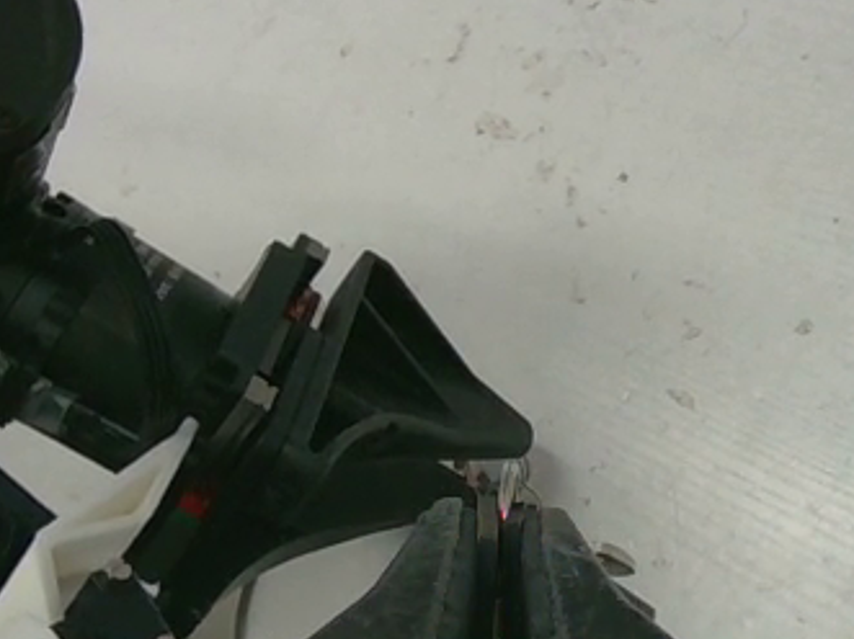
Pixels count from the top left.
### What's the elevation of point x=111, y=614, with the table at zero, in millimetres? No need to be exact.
~156 mm

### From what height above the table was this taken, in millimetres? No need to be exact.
~326 mm

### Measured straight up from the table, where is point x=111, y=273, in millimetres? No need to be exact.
~154 mm

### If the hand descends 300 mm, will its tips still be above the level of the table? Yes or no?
no

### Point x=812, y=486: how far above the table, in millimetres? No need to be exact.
~0 mm

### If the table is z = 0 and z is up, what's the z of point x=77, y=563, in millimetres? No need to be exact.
~156 mm

